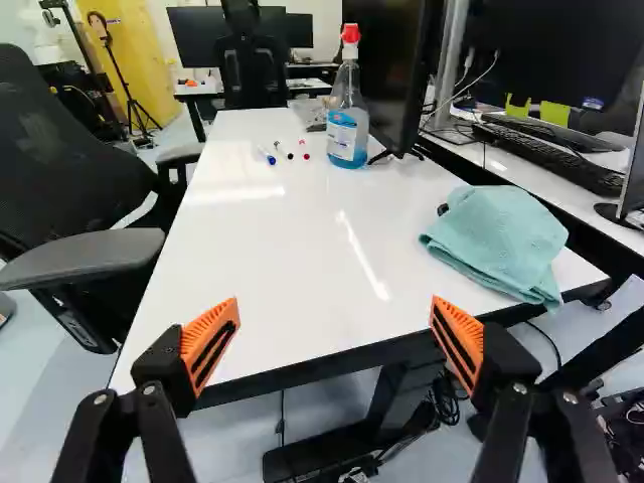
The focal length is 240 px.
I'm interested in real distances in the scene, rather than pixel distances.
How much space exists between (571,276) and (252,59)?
65.65 inches

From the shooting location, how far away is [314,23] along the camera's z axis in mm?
4535

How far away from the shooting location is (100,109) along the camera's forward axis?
300.7cm

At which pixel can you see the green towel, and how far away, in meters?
[498,242], 0.308 meters

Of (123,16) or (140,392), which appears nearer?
(140,392)

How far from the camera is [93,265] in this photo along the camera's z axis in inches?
11.64

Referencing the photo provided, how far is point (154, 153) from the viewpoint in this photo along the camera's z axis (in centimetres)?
285.9

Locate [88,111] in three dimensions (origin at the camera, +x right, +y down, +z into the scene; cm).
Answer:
(-282.8, -162.5, 268.5)

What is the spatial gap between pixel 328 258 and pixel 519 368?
0.259 meters

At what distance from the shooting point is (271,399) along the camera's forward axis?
0.831 meters

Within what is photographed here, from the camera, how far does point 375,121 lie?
0.627m

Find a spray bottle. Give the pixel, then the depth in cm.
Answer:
(348, 102), 51.7 cm

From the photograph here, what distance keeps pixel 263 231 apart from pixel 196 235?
4.09 inches

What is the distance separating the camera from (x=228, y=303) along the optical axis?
0.168m

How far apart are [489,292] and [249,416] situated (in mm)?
848

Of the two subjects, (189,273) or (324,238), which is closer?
(189,273)

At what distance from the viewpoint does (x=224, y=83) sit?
4.551 feet

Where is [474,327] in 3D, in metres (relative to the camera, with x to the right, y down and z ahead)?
(0.081, 0.043, 0.135)
